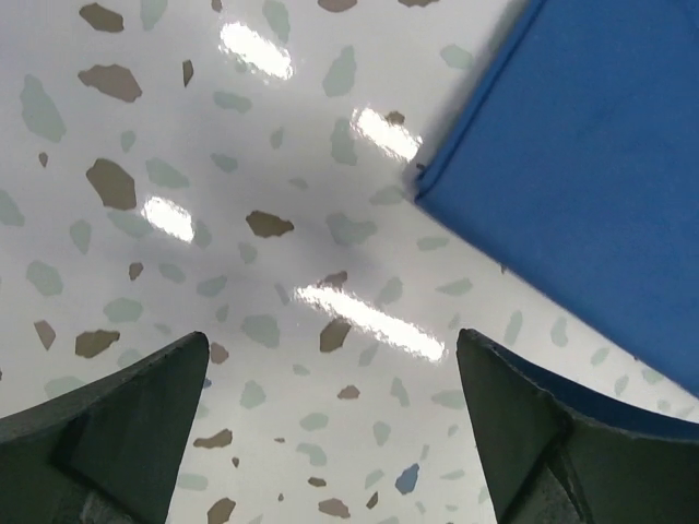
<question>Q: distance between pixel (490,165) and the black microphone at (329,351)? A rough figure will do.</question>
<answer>This image doesn't seem to have a black microphone in it.</answer>
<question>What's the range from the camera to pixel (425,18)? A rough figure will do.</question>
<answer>Close to 16 centimeters.</answer>
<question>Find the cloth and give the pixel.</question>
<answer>(568,164)</answer>
